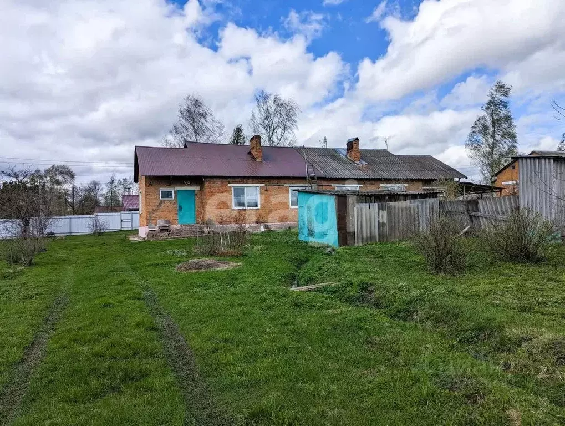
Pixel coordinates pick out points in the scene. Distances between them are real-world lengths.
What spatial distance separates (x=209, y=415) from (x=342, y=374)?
4.67 ft

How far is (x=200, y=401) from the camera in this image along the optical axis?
3439mm

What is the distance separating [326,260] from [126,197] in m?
42.2

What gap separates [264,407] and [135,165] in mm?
24129

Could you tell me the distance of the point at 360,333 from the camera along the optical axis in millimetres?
4926

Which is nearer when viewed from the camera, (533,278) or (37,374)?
(37,374)

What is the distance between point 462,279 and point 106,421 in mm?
6634

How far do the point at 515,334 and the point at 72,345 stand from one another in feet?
18.7

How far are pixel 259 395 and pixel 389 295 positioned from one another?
141 inches

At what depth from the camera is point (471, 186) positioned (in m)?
19.2

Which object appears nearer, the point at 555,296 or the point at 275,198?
the point at 555,296

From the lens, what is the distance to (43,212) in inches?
675

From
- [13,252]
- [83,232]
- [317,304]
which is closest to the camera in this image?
[317,304]

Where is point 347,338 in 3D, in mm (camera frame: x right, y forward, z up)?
(872, 4797, -1681)

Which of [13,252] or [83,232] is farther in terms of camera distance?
[83,232]

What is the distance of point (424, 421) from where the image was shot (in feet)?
9.65

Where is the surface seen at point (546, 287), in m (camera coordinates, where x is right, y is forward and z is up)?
(4.65, 6.27, -1.31)

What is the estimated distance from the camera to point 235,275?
912 cm

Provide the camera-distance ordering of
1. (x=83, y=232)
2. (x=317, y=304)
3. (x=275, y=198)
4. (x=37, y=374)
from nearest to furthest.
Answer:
(x=37, y=374) → (x=317, y=304) → (x=275, y=198) → (x=83, y=232)

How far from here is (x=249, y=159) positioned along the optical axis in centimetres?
2361

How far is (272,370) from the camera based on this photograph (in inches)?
155

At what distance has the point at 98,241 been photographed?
22.2 m

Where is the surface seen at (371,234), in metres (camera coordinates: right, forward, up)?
(3.48, 13.90, -0.83)
